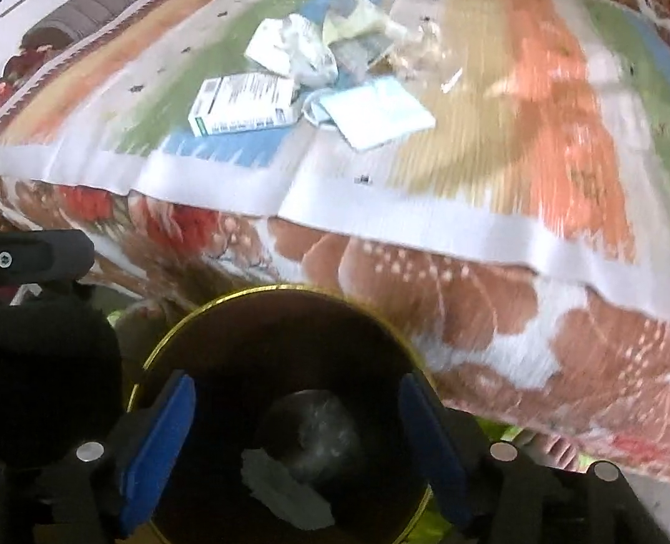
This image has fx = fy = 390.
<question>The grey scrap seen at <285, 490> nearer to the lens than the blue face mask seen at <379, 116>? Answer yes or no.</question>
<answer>no</answer>
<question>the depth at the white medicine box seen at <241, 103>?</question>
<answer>~32.5 cm</answer>
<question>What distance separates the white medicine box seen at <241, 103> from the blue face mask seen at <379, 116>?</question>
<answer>~12.7 cm</answer>
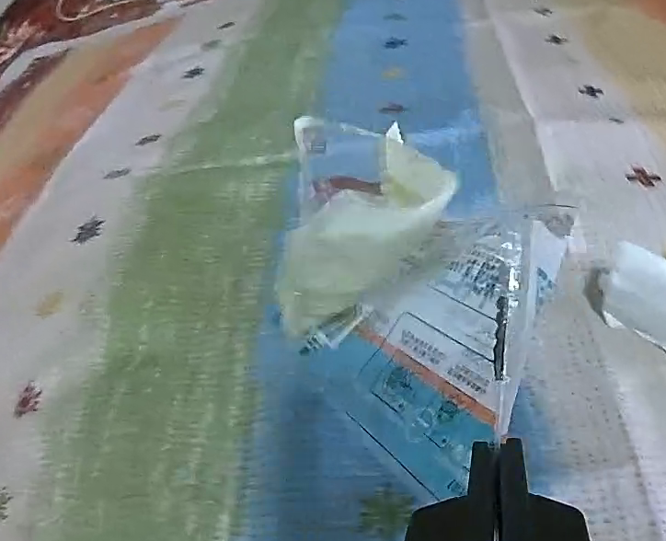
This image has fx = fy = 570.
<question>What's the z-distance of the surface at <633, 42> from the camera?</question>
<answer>~42.0 cm</answer>
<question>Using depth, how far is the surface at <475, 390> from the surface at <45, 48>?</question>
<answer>~89.2 cm</answer>
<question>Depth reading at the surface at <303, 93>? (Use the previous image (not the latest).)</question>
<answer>~35.7 cm</answer>
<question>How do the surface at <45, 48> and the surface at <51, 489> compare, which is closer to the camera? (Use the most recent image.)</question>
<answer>the surface at <51, 489></answer>
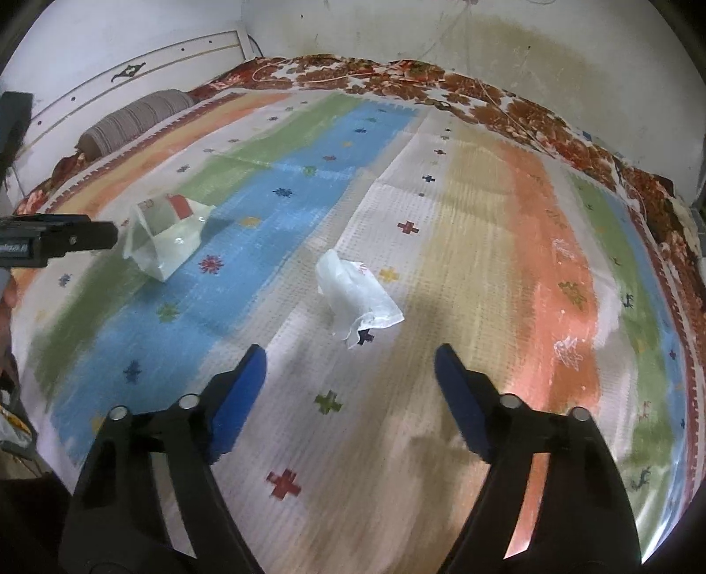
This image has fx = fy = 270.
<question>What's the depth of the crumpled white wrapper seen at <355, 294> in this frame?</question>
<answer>~17.3 cm</answer>
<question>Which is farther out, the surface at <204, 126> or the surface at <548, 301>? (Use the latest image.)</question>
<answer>the surface at <204, 126></answer>
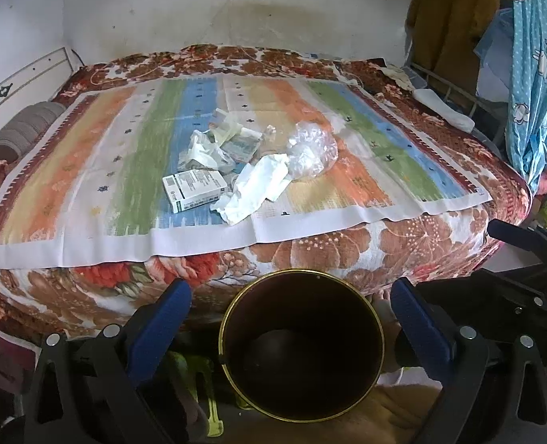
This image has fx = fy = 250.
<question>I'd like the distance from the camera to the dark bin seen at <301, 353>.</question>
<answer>~49.3 cm</answer>
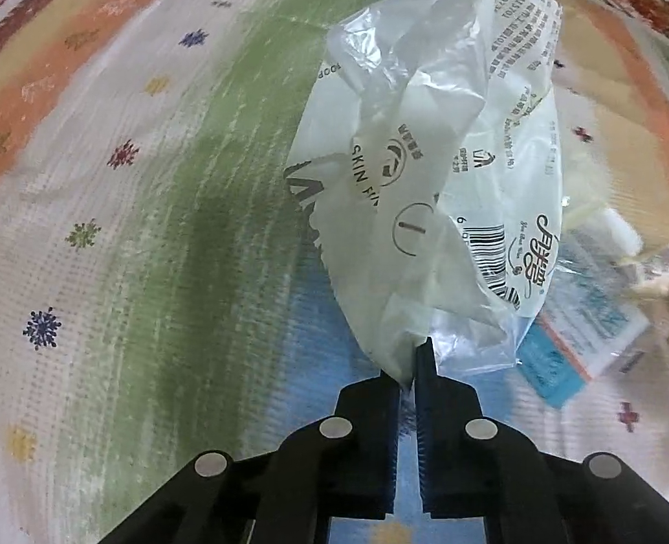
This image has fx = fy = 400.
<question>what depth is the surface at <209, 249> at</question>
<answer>~19.9 cm</answer>
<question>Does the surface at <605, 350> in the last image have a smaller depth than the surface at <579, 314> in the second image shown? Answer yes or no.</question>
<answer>yes</answer>
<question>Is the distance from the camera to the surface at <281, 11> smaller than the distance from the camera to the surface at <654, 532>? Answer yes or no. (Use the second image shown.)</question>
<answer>no</answer>
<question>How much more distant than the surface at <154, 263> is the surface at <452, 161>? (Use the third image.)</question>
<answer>~17.3 cm</answer>
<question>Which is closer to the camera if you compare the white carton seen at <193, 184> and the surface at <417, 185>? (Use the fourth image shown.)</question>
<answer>the white carton seen at <193, 184></answer>
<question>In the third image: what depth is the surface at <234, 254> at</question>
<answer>~22.8 cm</answer>
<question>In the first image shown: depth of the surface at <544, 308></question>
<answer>~24.0 cm</answer>
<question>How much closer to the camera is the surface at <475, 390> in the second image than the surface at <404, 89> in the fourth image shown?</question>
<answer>95.5 cm</answer>
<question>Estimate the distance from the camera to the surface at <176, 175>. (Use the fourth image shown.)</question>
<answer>~39.7 cm</answer>
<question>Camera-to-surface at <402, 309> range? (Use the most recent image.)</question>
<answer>~10.7 cm</answer>
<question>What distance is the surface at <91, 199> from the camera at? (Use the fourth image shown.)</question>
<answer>~36.2 cm</answer>
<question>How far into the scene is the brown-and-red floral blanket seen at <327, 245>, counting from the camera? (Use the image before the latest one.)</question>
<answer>~38.6 cm</answer>
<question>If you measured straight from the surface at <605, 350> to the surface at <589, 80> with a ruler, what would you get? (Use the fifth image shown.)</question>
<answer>~31.3 cm</answer>
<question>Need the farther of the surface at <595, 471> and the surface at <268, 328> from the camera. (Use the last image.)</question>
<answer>the surface at <268, 328></answer>
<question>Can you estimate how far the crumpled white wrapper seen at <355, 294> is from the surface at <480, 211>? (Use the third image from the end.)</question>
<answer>~20.3 cm</answer>
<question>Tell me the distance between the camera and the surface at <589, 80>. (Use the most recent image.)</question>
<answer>~32.2 cm</answer>
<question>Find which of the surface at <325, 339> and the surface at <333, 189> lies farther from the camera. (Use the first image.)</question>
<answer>the surface at <325, 339></answer>
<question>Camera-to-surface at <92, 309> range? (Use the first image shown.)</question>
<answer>~36.9 cm</answer>
